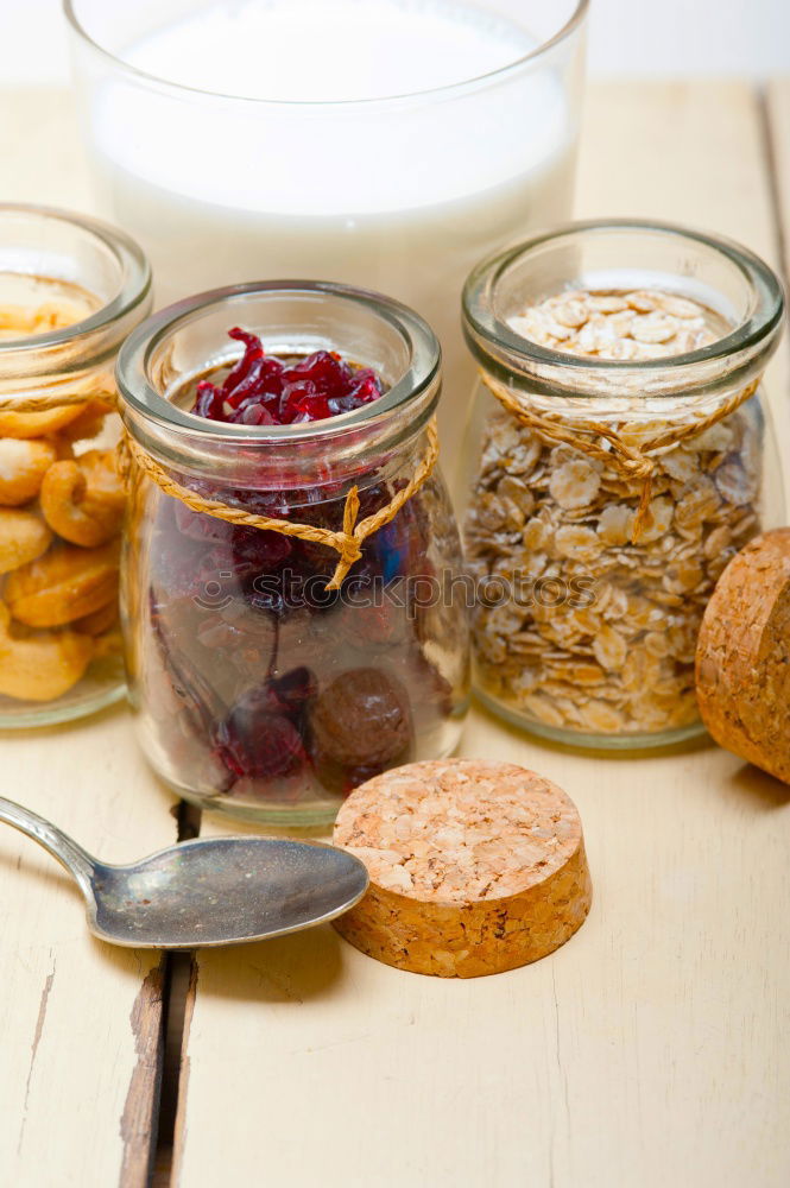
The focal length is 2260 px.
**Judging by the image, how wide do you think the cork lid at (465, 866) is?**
4.2 centimetres

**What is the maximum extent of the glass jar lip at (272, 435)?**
5.5 centimetres

